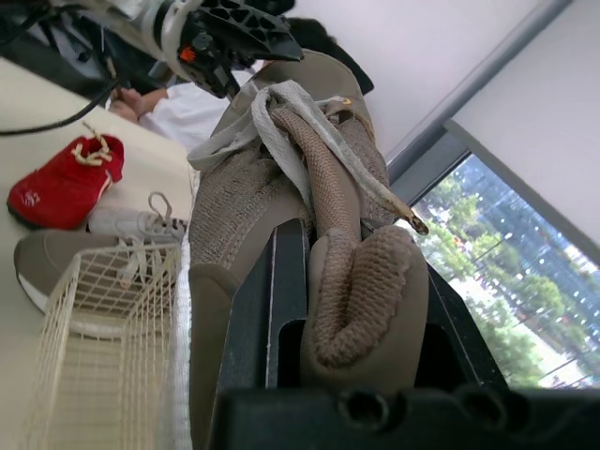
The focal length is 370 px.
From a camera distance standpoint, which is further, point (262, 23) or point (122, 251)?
point (122, 251)

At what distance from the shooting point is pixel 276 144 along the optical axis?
12.0 cm

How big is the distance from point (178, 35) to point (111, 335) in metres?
0.27

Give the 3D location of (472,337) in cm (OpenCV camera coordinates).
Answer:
(3.0, 2.0, 6.3)

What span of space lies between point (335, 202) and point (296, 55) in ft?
0.42

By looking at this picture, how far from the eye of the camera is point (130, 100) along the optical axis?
94.7cm

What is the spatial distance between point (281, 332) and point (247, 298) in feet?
0.03

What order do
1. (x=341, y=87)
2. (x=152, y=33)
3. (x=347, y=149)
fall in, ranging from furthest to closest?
(x=152, y=33) > (x=341, y=87) > (x=347, y=149)

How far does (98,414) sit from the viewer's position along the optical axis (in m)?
0.29

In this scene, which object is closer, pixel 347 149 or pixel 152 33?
pixel 347 149

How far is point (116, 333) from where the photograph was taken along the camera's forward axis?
349 mm

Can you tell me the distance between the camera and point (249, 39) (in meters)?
0.22

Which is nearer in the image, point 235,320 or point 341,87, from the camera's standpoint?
point 235,320

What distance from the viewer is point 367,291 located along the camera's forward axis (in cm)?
6.1

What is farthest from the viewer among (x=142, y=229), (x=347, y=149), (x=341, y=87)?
(x=142, y=229)

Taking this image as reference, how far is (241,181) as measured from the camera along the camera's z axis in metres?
0.13

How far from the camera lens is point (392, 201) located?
0.387 feet

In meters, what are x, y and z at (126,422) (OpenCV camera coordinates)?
(-0.143, 0.162, 0.296)

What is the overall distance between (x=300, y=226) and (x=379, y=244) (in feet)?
0.11

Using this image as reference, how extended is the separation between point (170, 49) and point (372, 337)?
0.28 m

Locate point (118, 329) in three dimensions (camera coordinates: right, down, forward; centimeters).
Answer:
(-17.7, 10.2, 35.3)

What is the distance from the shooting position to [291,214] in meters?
0.11

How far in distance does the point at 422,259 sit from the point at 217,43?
23.9 centimetres
